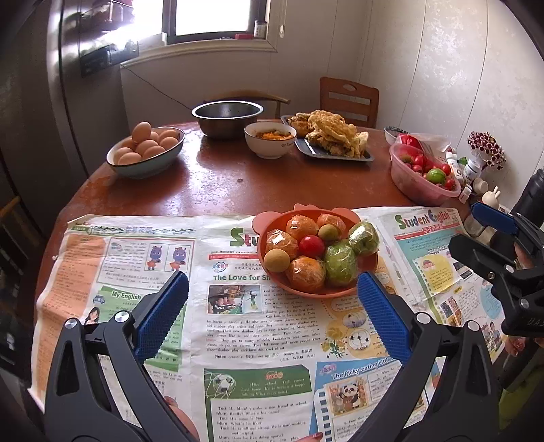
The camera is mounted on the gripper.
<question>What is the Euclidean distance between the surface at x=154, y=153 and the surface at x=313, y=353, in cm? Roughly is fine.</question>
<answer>42</answer>
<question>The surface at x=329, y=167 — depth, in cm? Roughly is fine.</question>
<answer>45</answer>
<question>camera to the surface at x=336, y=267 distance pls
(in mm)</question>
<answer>225</answer>
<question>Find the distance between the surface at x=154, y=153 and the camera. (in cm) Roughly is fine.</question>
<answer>35</answer>
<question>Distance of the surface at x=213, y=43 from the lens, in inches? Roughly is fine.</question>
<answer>32</answer>
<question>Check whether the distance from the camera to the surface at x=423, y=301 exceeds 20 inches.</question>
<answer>no</answer>
